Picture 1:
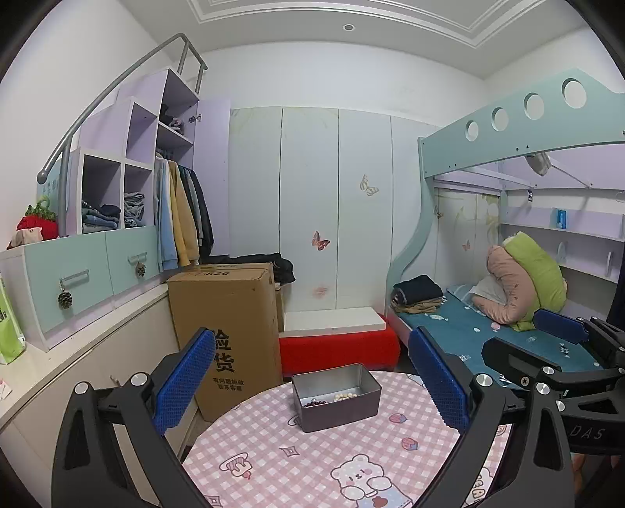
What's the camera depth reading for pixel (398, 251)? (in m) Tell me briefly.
The camera depth at pixel (398, 251) is 1.73 m.
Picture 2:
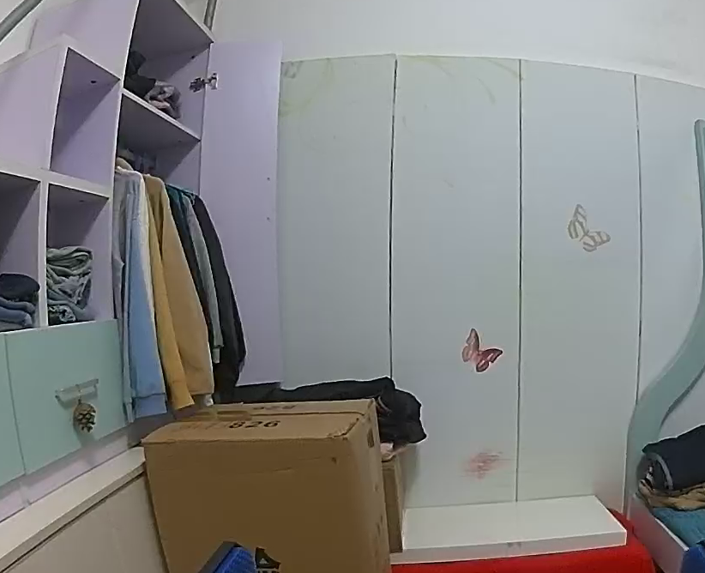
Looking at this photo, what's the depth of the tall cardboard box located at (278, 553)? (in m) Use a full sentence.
The tall cardboard box located at (278, 553) appears at a camera distance of 0.93 m.
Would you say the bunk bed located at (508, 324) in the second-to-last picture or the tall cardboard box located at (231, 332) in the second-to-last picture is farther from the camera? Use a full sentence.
Checking the bunk bed located at (508, 324) in the second-to-last picture against the tall cardboard box located at (231, 332) in the second-to-last picture, the farther from the camera turns out to be the bunk bed.
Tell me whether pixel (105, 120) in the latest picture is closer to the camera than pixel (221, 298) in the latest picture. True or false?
True
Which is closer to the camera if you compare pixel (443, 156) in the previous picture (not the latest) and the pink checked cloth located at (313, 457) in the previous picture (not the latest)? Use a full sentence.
Comparing how far pixel (443, 156) in the previous picture (not the latest) and the pink checked cloth located at (313, 457) in the previous picture (not the latest) are from the camera, the nearer is the pink checked cloth located at (313, 457) in the previous picture (not the latest).
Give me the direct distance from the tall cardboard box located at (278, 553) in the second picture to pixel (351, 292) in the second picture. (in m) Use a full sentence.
A string stretched from the tall cardboard box located at (278, 553) in the second picture to pixel (351, 292) in the second picture would measure 0.90 m.
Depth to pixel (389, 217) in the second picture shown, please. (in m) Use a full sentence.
Seen from the camera, pixel (389, 217) in the second picture shown lies at a depth of 1.67 m.
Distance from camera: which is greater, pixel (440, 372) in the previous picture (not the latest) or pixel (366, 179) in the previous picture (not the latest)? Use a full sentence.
In terms of distance to the camera, between pixel (440, 372) in the previous picture (not the latest) and pixel (366, 179) in the previous picture (not the latest) the larger belongs to pixel (366, 179) in the previous picture (not the latest).
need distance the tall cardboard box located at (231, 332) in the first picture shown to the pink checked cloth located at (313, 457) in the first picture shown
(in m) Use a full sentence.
In the real scene, the tall cardboard box located at (231, 332) in the first picture shown and the pink checked cloth located at (313, 457) in the first picture shown are separated by 0.76 m, point to point.
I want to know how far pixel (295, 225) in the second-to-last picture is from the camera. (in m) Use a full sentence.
Seen from the camera, pixel (295, 225) in the second-to-last picture lies at a depth of 1.65 m.
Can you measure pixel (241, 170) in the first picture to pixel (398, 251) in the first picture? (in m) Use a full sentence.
Pixel (398, 251) in the first picture lies at a distance from pixel (241, 170) in the first picture of about 1.28 m.
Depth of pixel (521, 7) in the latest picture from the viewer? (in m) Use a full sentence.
The camera is separated from pixel (521, 7) in the latest picture by 1.65 m.
